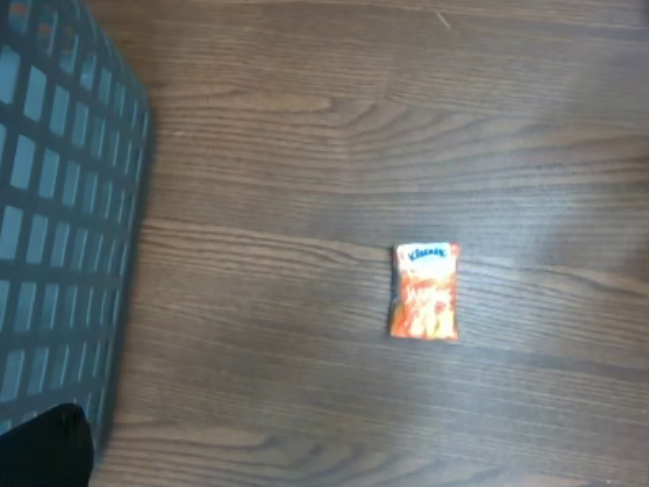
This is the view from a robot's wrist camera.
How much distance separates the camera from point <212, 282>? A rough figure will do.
18 in

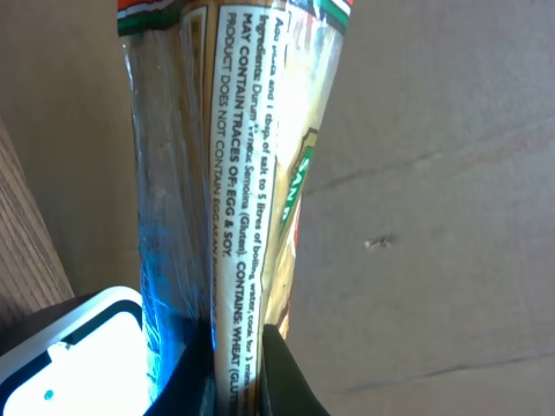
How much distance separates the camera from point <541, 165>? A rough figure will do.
9 in

